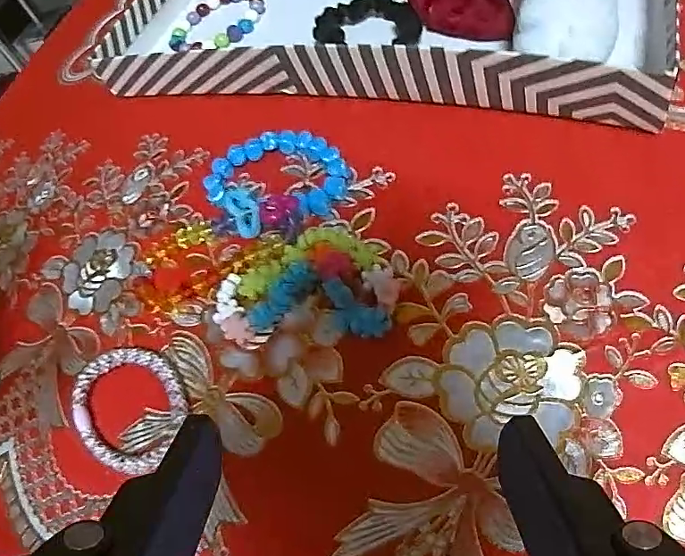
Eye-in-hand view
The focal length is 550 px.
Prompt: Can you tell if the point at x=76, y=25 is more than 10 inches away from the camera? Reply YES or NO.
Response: YES

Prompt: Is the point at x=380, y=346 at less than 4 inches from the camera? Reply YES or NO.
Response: NO

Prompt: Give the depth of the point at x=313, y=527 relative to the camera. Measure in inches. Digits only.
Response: 7.0

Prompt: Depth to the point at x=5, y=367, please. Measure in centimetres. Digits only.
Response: 25.6

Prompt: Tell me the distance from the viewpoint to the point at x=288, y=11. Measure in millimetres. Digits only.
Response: 323

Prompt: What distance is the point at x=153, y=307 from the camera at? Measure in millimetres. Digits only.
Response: 240

